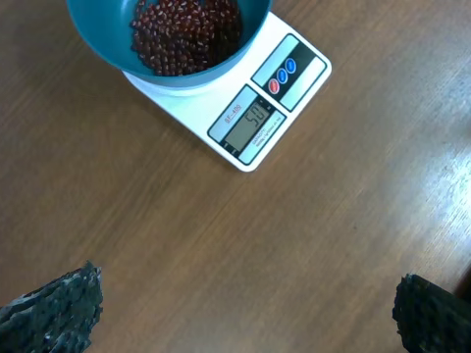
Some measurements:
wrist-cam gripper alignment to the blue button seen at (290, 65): right by 4.0 cm and up by 3.0 cm
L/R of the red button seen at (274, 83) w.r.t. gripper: right
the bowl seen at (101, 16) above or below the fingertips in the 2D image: above
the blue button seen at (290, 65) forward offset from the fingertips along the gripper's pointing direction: 28.4 cm
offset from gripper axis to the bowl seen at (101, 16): left by 13.6 cm and up by 7.7 cm
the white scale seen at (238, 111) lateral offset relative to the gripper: left by 1.5 cm
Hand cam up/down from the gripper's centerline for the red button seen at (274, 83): up
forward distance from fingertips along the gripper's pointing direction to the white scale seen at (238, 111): 25.6 cm
